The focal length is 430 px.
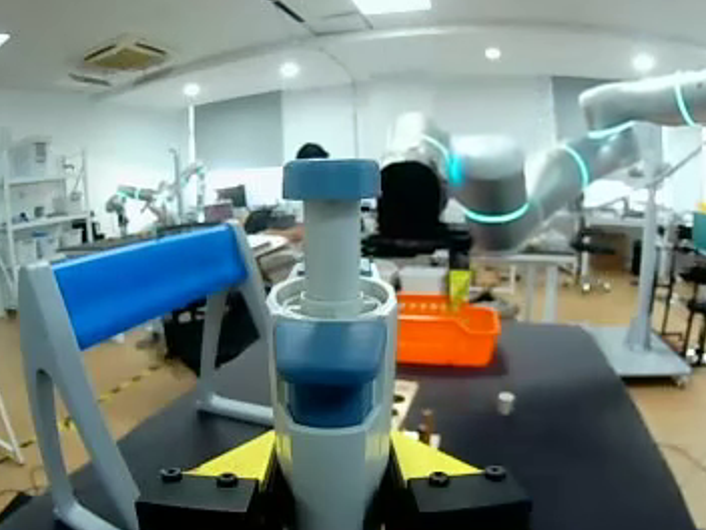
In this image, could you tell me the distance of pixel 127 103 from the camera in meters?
5.13

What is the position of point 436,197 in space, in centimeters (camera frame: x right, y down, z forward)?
(8.6, -6.9, 42.8)

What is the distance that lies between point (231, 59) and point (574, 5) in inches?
136.81

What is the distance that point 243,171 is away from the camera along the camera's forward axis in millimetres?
6116

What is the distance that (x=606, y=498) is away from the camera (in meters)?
0.34

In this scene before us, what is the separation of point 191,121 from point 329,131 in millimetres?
2356

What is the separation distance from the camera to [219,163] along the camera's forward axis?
20.314 feet

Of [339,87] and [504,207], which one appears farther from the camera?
[339,87]

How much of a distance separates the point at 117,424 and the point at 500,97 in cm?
539.4

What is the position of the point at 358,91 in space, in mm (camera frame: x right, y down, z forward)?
(91, -2370, 5487)

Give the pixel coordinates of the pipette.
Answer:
(329, 378)

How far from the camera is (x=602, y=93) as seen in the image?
25.80 inches

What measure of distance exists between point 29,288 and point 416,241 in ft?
1.18

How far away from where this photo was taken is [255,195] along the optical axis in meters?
6.14

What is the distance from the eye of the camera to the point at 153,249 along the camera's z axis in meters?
0.36

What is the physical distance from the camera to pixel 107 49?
3.22m

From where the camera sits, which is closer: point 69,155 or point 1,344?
point 1,344

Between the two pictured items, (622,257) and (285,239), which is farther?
(622,257)
